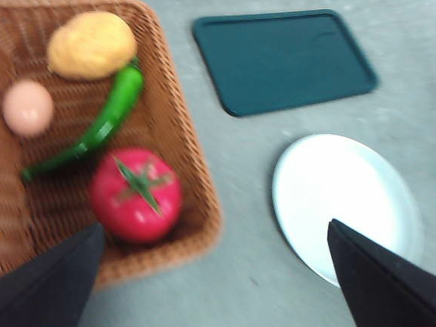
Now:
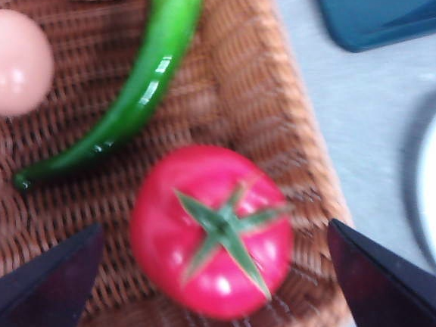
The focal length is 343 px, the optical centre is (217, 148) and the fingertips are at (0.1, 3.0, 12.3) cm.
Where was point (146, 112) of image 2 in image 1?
[105, 138]
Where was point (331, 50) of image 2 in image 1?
[224, 115]
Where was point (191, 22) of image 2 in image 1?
[135, 93]
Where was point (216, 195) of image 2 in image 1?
[136, 167]
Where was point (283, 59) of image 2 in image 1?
[181, 110]
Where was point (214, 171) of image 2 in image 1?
[137, 157]
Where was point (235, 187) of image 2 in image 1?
[147, 165]
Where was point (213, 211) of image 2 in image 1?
[135, 174]
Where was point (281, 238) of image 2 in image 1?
[172, 195]
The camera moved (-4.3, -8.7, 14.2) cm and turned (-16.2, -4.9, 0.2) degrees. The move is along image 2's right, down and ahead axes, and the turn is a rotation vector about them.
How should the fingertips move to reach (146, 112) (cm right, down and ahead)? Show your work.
In image 1: (105, 138)
Lens distortion: small
Corrected for the turn = (105, 138) rotated by (16.2, 4.9, -0.2) degrees = (132, 39)
Parallax in y = 39 - 112 = -73 px
Pixels from centre = 39 - 148 = -109 px
Depth = (focal length * move down - pixels from centre * move ahead) / parallax = (343 * (-8.7) - (-109) * 14.2) / (-73) = (-2984.1 - (-1547.8)) / (-73) = -1436.3 / (-73) = 19.7 cm
Right of the camera = (x - centre x) * depth / focal length = (146 - 217) * 19.7 / 343 = -4.1 cm
Down from the camera = (y - centre y) * depth / focal length = (112 - 148) * 19.7 / 343 = -2.1 cm
Offset = (right, down, depth) - fingertips = (-4.1, -2.1, 19.7) - (0.1, 3.0, 12.3) = (-4.2, -5.1, 7.4) cm
If I closed now, would that point be between the fingertips? no
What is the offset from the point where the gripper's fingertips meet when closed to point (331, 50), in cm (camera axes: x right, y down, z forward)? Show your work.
In image 1: (224, 115)
Lens distortion: small
Corrected for the turn = (224, 115) rotated by (16.2, 4.9, -0.2) degrees = (255, 11)
Parallax in x = 255 - 331 = -76 px
Pixels from centre = 255 - 217 = 38 px
Depth = (focal length * move right - pixels from centre * move ahead) / parallax = (343 * (-4.3) - 38 * 14.2) / (-76) = (-1474.9 - 539.6) / (-76) = -2014.5 / (-76) = 26.5 cm
Right of the camera = (x - centre x) * depth / focal length = (331 - 217) * 26.5 / 343 = 8.8 cm
Down from the camera = (y - centre y) * depth / focal length = (50 - 148) * 26.5 / 343 = -7.6 cm
Offset = (right, down, depth) - fingertips = (8.8, -7.6, 26.5) - (0.1, 3.0, 12.3) = (8.7, -10.6, 14.2) cm
If I closed now, would that point be between the fingertips? no
